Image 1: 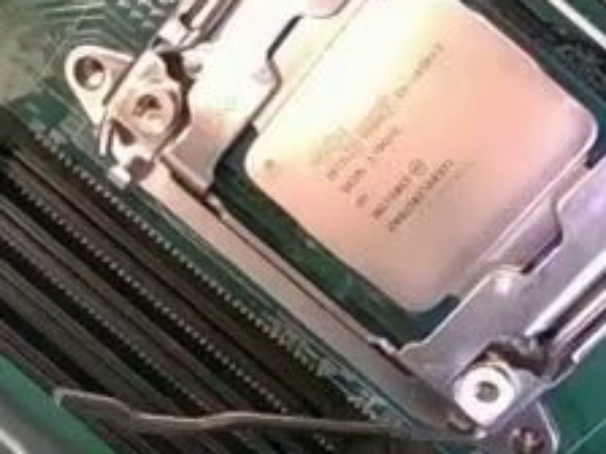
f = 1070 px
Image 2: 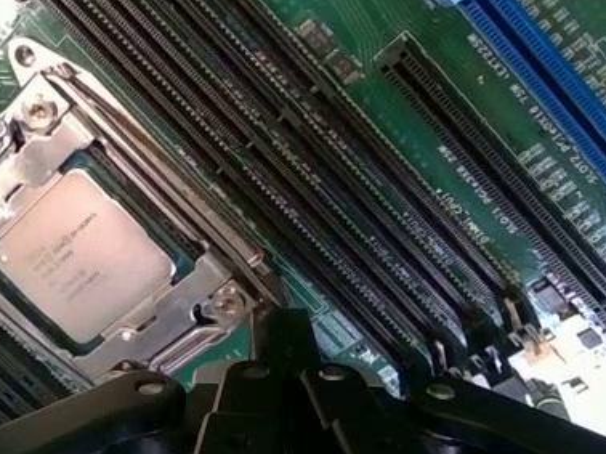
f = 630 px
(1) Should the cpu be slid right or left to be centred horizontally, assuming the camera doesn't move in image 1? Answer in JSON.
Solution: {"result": "left"}
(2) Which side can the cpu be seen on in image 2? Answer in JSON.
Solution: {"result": "left"}
